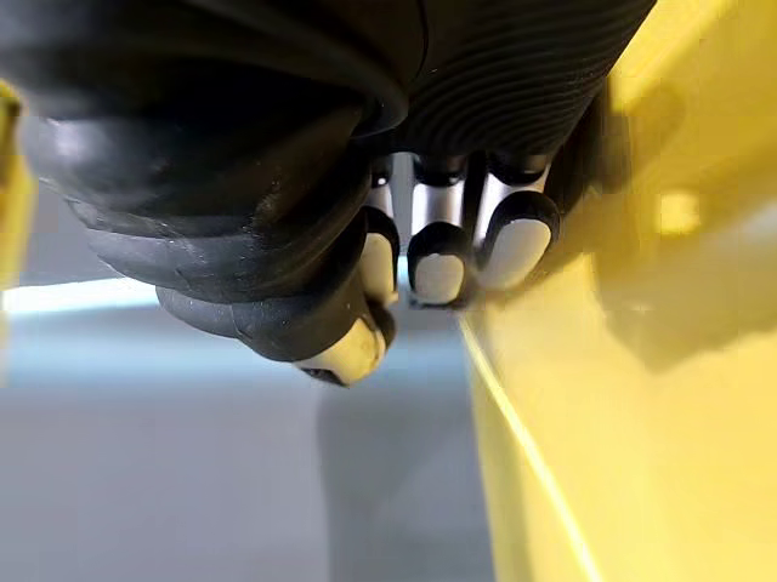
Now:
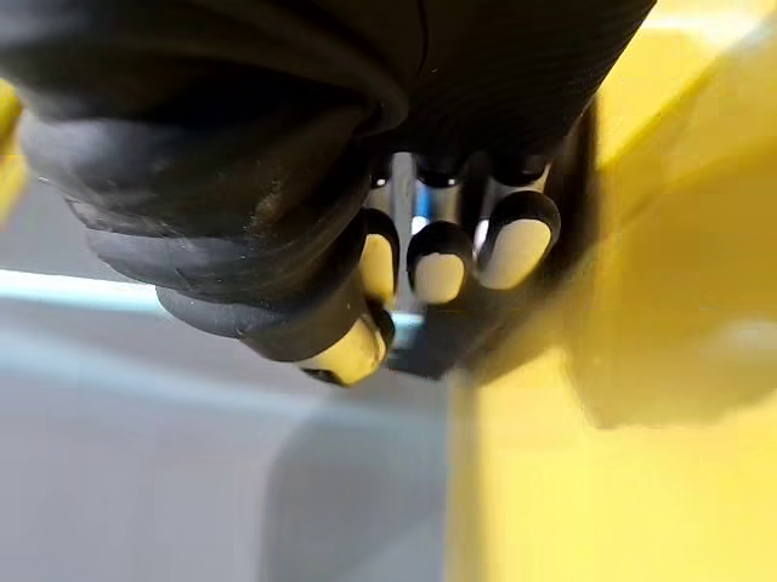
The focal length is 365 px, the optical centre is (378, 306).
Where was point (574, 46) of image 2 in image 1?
on the gripper
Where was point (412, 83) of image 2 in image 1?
on the gripper
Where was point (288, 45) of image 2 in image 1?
on the gripper
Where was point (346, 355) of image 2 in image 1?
on the gripper
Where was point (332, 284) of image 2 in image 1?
on the gripper
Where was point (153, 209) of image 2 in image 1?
on the gripper
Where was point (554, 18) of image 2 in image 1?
on the gripper
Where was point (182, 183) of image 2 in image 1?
on the gripper
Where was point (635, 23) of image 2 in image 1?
on the gripper
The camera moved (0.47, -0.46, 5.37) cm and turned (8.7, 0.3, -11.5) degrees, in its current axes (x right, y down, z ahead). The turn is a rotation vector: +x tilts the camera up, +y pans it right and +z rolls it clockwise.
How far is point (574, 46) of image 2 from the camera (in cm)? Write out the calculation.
In image 1: it moves with the camera, so can't triangulate
Depth ≈ 6.7 cm
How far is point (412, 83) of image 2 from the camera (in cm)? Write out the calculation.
In image 1: it moves with the camera, so can't triangulate
Depth ≈ 6.5 cm
